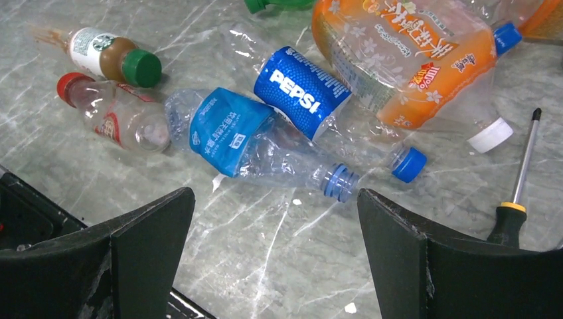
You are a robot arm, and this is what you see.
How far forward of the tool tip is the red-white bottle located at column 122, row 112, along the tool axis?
approximately 128 millimeters
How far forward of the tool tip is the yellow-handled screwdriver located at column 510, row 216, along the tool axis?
approximately 34 millimeters
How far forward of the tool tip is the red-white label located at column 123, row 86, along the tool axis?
approximately 167 millimeters
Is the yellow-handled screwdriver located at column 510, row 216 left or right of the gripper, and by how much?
190 millimeters right
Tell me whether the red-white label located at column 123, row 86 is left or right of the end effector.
left
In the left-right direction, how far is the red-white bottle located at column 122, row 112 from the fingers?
152 millimeters left
